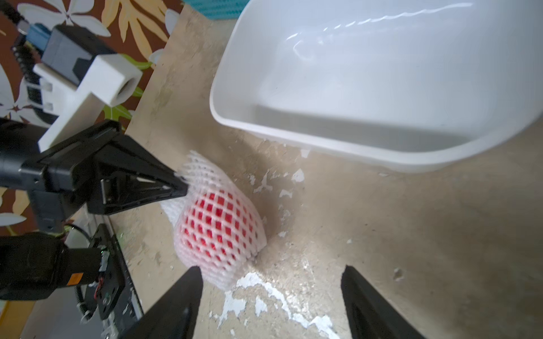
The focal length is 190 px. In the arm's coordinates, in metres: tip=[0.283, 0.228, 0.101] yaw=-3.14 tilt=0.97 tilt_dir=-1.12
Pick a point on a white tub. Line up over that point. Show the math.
White tub: pixel (400, 85)
Spot straight below the gripper: (327, 266)
Gap right in the picture ≈ 0.081 m
Gap up in the picture ≈ 0.139 m
Picture right, in the arm's axes = (cos(yaw), sin(yaw)) = (cos(-3.14), sin(-3.14)) = (-1.000, -0.002)
Picture up, in the arm's axes = (-sin(yaw), cos(yaw)) = (0.002, -1.000)
Move = gap right × picture right + gap up × picture up = 0.081 × (-1.000, -0.002) + 0.139 × (0.002, -1.000) = (-0.081, -0.139) m
New position = tip + move = (0.283, 0.228) + (-0.081, -0.139) = (0.202, 0.089) m
Distance to move = √((-0.081)² + (-0.139)²) = 0.161 m
Already lined up (within 0.02 m)? 0.161 ≥ 0.02, so no
